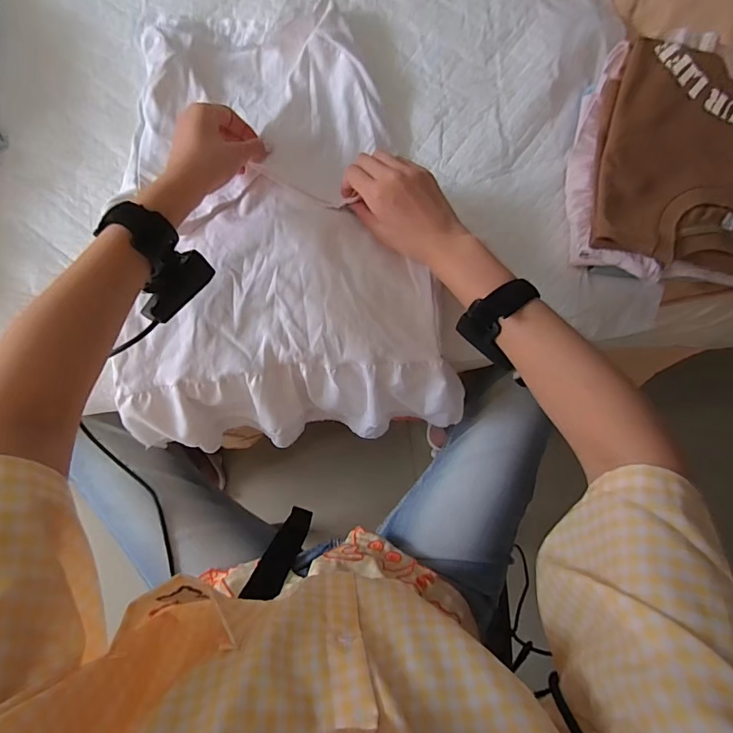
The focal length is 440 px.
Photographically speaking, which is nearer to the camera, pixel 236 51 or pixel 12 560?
pixel 12 560

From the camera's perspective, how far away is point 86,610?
0.259 metres

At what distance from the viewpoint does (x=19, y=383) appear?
0.863 ft

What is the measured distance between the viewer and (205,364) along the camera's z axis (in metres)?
0.477

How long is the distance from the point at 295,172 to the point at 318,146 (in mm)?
38

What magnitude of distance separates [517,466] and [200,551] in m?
0.416

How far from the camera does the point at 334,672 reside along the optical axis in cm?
23.3

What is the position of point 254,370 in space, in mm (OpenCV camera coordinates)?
(-122, 6, 482)

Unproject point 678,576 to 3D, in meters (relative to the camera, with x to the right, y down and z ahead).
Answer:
(0.167, 0.114, 0.232)

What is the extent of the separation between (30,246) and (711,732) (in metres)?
0.649

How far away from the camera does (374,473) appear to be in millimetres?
1179

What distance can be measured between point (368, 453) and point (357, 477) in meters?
0.071

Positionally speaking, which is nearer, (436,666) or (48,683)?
(48,683)

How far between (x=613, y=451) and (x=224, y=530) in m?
0.464

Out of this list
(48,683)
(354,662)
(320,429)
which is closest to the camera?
(48,683)

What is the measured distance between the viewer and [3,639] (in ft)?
0.620

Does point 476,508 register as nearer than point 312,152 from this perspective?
No

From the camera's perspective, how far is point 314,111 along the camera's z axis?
1.662ft

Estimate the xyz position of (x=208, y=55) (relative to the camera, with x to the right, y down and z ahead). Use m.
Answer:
(-0.176, -0.342, 0.519)

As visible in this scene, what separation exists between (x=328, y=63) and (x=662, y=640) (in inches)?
22.79

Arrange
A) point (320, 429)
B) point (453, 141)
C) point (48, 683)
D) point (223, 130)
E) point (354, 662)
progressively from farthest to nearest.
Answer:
1. point (320, 429)
2. point (453, 141)
3. point (223, 130)
4. point (354, 662)
5. point (48, 683)

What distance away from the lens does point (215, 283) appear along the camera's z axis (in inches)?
18.53

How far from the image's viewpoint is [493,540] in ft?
1.813
